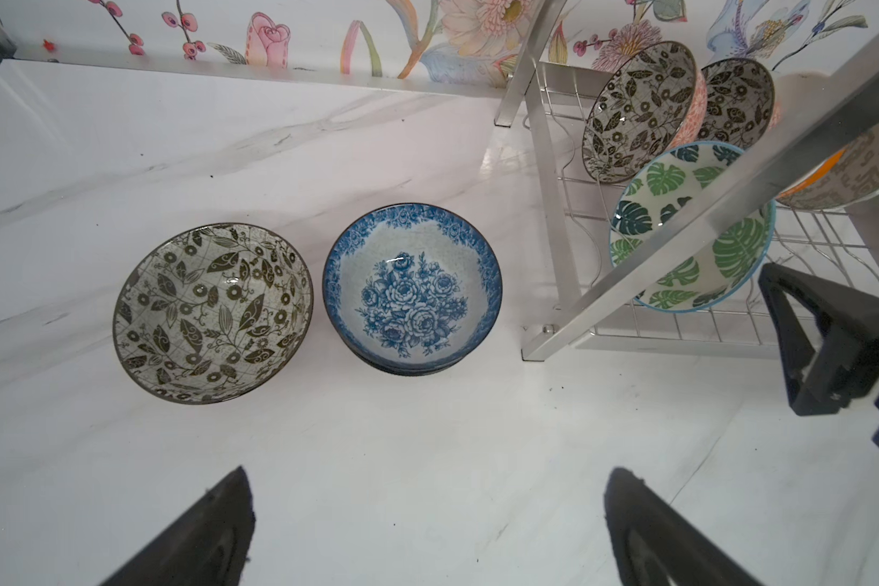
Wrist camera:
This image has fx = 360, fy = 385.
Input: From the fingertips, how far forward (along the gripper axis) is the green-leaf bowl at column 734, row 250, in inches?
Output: 6.9 in
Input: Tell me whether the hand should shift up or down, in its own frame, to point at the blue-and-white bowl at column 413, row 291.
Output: down
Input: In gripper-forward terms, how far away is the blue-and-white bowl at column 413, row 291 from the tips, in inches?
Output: 7.5 in
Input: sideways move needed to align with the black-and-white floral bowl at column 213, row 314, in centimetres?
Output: 16.2 cm left
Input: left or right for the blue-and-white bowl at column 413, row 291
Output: left
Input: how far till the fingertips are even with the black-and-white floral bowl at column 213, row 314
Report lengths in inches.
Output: 6.7 in
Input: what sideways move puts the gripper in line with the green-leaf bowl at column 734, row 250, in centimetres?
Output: 21.4 cm right
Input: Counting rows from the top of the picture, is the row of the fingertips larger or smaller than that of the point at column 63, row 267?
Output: larger
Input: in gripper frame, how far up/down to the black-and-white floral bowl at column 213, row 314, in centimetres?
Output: 5.1 cm down
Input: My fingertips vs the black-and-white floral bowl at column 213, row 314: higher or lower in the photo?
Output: lower
